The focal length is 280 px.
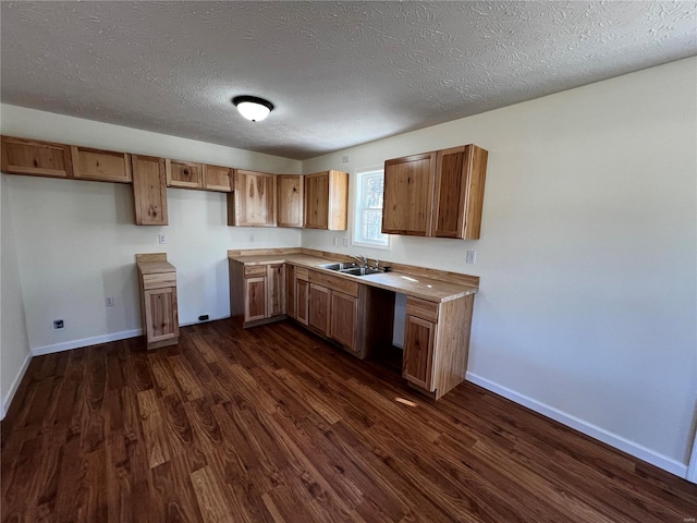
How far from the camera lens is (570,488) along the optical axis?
1615 mm

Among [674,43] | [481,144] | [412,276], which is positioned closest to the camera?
[674,43]

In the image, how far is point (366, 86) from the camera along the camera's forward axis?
2.04 meters

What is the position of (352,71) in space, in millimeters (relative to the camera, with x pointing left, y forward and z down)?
(-25, 1842, -1251)

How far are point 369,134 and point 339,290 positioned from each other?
180 centimetres

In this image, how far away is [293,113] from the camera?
2.60 meters

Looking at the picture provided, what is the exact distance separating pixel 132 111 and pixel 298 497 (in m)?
3.43

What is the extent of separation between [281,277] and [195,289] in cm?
117

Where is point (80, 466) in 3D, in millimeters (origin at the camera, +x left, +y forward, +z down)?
(1582, 1649, 1210)

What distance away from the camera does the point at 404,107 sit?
2.40m

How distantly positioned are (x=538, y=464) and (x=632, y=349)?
975 mm

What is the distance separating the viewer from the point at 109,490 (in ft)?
4.95

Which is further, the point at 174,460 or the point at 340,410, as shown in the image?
the point at 340,410

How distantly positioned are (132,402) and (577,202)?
146 inches

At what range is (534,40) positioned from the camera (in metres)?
1.50

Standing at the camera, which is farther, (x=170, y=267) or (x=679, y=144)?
(x=170, y=267)

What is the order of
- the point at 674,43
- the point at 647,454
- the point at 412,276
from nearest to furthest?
the point at 674,43 < the point at 647,454 < the point at 412,276

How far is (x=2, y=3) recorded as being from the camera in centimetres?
130

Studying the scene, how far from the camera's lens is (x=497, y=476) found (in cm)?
168

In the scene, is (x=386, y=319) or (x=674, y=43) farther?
(x=386, y=319)

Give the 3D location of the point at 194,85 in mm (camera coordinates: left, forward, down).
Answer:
(1154, 2096, -1317)

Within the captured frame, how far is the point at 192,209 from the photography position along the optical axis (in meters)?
3.67

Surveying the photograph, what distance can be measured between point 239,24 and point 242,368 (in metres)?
2.68
